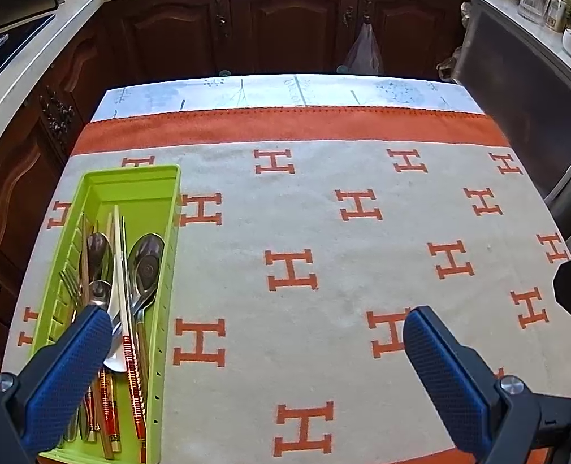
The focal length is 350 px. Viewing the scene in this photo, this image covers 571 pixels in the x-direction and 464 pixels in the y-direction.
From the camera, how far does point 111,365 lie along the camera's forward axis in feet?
0.814

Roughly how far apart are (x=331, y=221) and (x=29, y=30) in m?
0.758

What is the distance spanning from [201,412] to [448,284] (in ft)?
0.868

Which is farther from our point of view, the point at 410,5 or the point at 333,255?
the point at 410,5

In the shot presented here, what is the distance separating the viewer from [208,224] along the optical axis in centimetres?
36.4

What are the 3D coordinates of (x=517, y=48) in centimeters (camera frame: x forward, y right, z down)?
(66.4, 61.9, -45.7)

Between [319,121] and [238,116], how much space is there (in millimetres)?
114

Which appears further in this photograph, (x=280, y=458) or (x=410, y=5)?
(x=410, y=5)

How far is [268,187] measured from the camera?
39.6 centimetres

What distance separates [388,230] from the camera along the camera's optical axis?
36.7cm

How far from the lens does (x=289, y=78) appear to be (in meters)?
0.544

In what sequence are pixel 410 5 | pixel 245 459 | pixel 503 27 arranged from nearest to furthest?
1. pixel 245 459
2. pixel 503 27
3. pixel 410 5

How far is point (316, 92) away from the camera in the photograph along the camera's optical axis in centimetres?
52.0

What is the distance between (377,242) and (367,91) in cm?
29.7

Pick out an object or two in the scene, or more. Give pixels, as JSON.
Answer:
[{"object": "lime green utensil tray", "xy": [165, 190]}]

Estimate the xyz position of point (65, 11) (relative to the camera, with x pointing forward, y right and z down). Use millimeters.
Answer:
(579, -515, -524)

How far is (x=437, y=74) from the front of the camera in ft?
3.406

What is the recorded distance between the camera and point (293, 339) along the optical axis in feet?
0.974
